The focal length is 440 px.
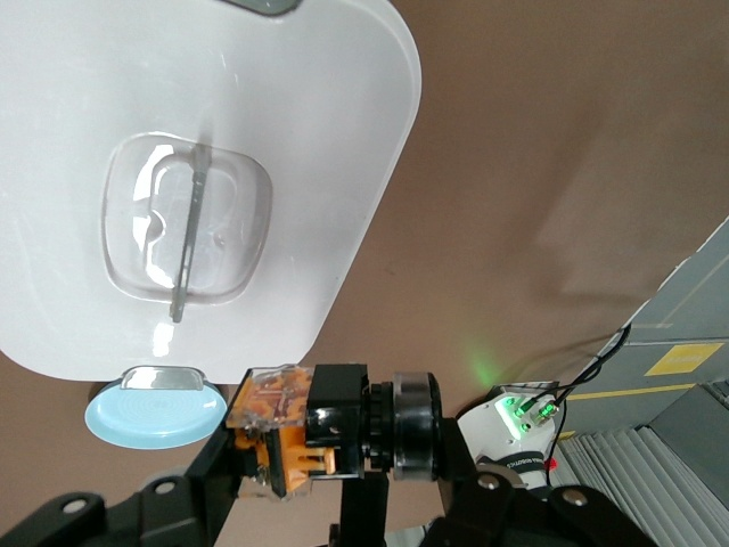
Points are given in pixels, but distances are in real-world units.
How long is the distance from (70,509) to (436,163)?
440mm

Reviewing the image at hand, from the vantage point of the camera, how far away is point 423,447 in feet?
0.42

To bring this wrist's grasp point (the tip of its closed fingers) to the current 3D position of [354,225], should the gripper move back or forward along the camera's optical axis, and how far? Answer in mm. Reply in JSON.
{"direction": "forward", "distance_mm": 151}

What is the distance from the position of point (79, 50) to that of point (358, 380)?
200 millimetres

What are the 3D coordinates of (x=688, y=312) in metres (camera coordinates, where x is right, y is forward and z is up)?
(1.704, 2.312, -0.198)

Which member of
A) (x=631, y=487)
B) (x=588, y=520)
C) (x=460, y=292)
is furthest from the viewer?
(x=631, y=487)

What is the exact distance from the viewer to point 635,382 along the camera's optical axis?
277.5 cm

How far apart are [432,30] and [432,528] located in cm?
39.9

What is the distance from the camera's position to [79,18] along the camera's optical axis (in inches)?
7.71

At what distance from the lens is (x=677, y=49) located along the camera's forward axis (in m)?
0.45

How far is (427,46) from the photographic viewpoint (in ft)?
1.28

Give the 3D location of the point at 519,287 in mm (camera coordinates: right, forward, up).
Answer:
(229, 660, -19)

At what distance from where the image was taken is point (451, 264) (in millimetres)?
590

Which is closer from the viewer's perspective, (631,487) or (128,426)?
(128,426)

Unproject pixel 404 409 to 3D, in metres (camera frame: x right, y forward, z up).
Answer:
(0.011, 0.132, -0.040)

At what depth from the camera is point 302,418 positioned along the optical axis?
129 millimetres

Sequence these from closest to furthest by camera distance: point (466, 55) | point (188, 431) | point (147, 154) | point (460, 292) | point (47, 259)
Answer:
point (147, 154) < point (47, 259) < point (466, 55) < point (460, 292) < point (188, 431)

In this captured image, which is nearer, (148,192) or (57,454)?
(148,192)

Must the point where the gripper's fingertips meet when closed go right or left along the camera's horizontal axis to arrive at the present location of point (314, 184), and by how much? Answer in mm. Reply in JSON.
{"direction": "left", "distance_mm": 23}

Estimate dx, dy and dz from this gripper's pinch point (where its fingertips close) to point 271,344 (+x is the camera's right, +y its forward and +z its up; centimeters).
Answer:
(-7.0, 21.2, 0.1)

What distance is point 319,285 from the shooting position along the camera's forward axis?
345 millimetres

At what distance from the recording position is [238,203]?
0.28 meters

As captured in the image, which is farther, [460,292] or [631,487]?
[631,487]

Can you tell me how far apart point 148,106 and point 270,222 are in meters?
0.10

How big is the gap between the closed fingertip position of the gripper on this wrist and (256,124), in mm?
175

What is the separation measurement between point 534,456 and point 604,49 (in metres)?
0.67

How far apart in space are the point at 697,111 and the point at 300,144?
0.51 meters
